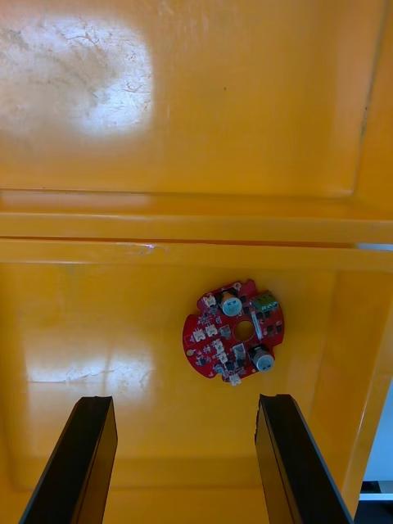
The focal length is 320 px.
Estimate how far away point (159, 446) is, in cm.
32.1
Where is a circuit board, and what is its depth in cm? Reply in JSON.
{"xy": [219, 337], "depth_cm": 27.1}
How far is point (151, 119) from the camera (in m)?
0.23
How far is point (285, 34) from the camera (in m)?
0.22
